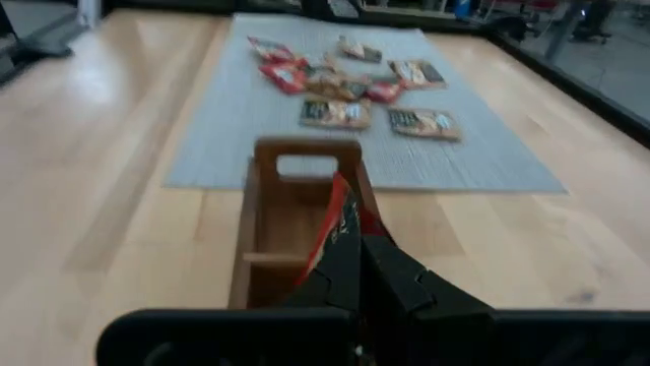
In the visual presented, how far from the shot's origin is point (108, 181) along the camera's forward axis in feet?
0.846

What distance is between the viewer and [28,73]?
37.9 cm

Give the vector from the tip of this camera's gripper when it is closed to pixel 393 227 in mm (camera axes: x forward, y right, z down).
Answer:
(142, 41, 14)

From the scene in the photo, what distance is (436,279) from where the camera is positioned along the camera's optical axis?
0.070 m

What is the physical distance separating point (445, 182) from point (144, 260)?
0.815 feet

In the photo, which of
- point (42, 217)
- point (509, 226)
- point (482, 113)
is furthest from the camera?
point (482, 113)

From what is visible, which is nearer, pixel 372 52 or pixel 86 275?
pixel 86 275

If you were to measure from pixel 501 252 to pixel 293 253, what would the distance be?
15.4cm

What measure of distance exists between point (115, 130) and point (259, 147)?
7.39 inches

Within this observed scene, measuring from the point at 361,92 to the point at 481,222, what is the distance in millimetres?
217

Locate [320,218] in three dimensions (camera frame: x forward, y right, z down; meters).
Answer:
(0.248, -0.005, 0.025)

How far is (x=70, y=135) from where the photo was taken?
29.7 cm

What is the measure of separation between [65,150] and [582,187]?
0.477m

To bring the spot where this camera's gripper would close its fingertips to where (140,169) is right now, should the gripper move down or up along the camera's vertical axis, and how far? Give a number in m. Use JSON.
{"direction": "up", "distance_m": 0.032}

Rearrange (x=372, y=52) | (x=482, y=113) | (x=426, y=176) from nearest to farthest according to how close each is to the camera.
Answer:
(x=426, y=176)
(x=482, y=113)
(x=372, y=52)

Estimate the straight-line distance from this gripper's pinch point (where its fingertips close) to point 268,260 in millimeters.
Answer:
66

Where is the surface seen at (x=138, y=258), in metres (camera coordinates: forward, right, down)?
(0.208, -0.120, 0.047)

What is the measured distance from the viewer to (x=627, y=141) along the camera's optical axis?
398 millimetres

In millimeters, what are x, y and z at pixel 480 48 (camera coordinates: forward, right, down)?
(639, 303, -269)

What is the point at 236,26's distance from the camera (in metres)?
0.578

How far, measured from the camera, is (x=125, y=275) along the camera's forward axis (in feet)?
0.653

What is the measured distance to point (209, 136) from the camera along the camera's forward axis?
316 mm

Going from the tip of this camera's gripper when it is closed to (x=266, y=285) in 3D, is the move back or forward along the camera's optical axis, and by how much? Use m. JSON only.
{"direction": "forward", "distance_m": 0.056}

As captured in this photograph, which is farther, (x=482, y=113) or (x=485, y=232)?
(x=482, y=113)

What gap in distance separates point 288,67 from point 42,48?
31.5cm

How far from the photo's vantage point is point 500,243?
9.83 inches
